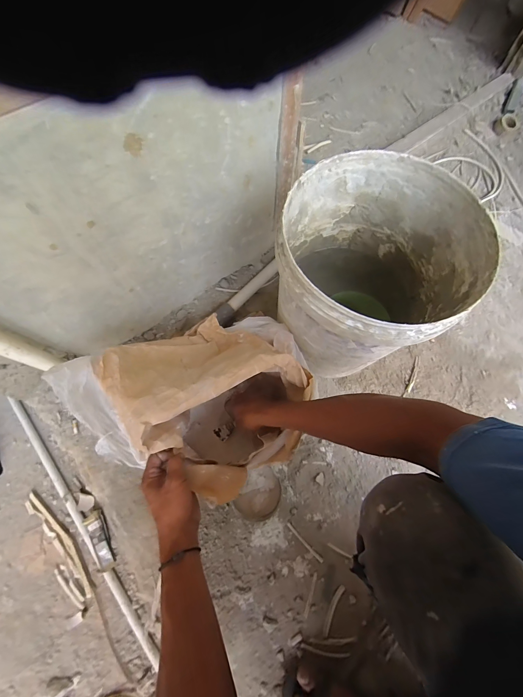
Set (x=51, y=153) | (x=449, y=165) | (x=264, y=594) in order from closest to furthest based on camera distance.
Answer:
(x=51, y=153)
(x=264, y=594)
(x=449, y=165)

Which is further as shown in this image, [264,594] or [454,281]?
[264,594]

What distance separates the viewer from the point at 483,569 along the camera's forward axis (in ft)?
0.772

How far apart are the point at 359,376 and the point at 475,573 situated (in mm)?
499

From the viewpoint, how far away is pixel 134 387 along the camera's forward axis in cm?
44.7

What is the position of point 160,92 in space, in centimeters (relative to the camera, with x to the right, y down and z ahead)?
(-12.8, -32.4, 35.7)

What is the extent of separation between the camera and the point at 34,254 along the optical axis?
407 millimetres

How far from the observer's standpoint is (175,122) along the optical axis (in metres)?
0.396

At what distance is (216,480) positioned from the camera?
474 mm

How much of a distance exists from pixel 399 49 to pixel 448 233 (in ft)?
4.090

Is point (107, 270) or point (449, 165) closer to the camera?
point (107, 270)

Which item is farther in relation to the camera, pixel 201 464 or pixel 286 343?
pixel 286 343

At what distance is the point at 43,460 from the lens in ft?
2.144

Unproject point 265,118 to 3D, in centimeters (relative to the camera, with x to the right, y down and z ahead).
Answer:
(0.8, -39.4, 48.1)

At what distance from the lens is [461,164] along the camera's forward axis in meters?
0.971

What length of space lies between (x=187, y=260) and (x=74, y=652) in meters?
0.821

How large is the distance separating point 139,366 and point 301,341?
0.303 meters

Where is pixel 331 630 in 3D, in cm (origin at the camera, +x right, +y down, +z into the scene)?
(13.3, 53.5, 53.4)

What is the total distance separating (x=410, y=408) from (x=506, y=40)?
177.6cm

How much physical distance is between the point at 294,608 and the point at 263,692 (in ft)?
0.422

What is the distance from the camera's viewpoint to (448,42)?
117.2 centimetres

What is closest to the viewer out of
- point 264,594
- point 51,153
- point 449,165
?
point 51,153

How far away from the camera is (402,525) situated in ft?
0.847
